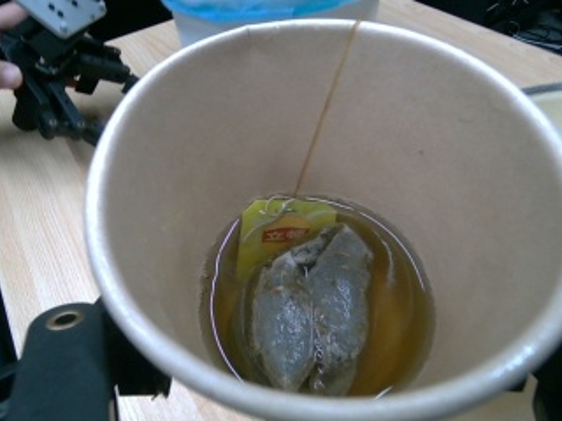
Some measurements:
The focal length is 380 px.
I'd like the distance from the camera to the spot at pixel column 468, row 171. I'd estimate 94 millimetres.
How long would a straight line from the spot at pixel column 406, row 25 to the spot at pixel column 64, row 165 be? Roughly 449 millimetres.
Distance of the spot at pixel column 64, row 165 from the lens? That's 353 millimetres.
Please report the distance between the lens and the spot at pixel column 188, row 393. Close to 218 millimetres.
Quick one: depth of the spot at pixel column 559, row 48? That's 1674 millimetres.
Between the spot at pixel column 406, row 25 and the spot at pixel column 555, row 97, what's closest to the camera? Going with the spot at pixel column 555, row 97.
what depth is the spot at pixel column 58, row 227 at About 305 millimetres from the camera.
